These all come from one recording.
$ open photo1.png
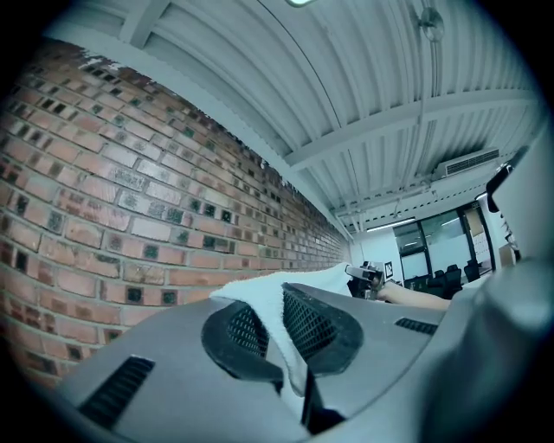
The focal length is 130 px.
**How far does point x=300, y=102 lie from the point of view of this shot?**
about 33.4 inches

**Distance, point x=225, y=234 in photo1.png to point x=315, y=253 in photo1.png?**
about 37.7 inches

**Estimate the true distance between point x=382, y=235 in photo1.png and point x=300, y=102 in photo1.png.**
about 156.4 inches

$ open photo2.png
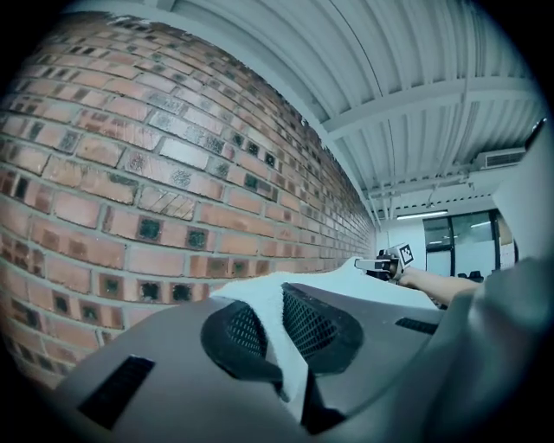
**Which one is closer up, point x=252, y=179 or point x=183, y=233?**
point x=183, y=233

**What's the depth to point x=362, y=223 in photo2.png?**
about 63.1 inches

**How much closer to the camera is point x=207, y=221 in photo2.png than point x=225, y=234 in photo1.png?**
8.5 inches

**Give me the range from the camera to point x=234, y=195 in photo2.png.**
about 13.1 inches

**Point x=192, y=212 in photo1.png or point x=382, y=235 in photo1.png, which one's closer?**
point x=192, y=212 in photo1.png

